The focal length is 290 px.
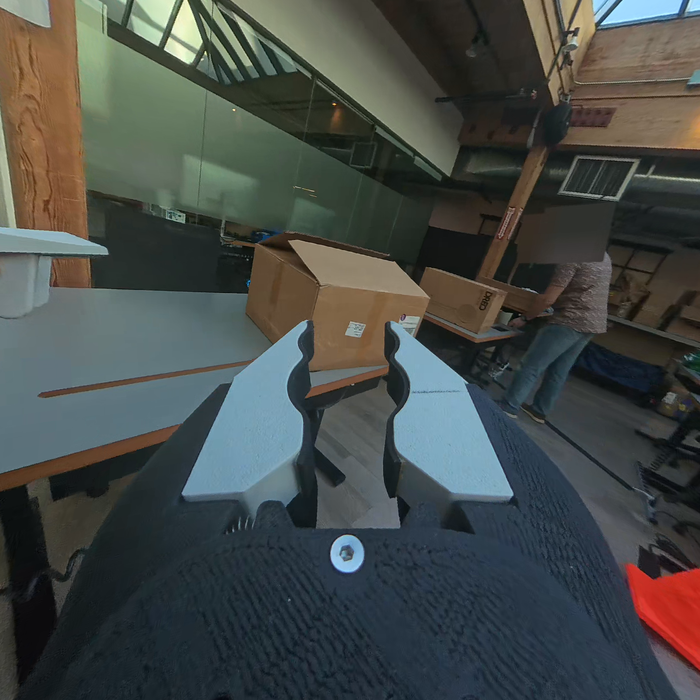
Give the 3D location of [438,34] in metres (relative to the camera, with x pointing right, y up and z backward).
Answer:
(1.008, 3.616, -3.362)

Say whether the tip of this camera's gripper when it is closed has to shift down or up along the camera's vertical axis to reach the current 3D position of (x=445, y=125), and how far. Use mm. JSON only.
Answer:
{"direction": "up", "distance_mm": 3295}

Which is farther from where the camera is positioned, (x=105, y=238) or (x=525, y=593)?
(x=105, y=238)

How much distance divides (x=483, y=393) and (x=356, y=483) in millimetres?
1581

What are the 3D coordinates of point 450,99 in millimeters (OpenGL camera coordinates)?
(1283, 3209, -3766)

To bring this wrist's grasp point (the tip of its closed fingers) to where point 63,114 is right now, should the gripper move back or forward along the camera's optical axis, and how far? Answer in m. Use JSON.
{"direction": "forward", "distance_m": 0.834}

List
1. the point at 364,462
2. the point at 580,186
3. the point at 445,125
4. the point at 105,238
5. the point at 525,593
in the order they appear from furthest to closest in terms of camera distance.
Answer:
the point at 445,125 → the point at 580,186 → the point at 364,462 → the point at 105,238 → the point at 525,593

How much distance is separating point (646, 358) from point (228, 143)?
20.903 feet

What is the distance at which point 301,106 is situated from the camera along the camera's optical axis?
2.855 metres

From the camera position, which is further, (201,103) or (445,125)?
(445,125)

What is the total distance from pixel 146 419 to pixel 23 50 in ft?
4.098

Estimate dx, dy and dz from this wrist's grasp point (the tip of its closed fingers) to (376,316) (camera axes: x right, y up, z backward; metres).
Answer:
(0.082, 0.088, -0.742)

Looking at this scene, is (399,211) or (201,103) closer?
(201,103)

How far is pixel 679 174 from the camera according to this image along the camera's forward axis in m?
3.438

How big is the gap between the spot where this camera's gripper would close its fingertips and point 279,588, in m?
0.119

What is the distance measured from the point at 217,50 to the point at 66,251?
311.3 centimetres

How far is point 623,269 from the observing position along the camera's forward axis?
4.921m

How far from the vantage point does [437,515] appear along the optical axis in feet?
0.202

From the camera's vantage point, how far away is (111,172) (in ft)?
7.040

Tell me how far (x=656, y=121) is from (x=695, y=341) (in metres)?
3.047

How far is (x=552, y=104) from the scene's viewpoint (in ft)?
11.623

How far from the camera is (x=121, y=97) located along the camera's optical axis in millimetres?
2009

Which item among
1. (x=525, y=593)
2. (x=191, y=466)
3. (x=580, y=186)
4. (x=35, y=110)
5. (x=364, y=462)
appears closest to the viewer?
(x=525, y=593)

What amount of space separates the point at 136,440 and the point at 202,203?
2794 mm

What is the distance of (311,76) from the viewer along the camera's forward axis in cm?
278.8

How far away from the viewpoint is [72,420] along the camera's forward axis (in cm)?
47.9

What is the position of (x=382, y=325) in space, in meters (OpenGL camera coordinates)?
(0.105, 0.078, -0.930)
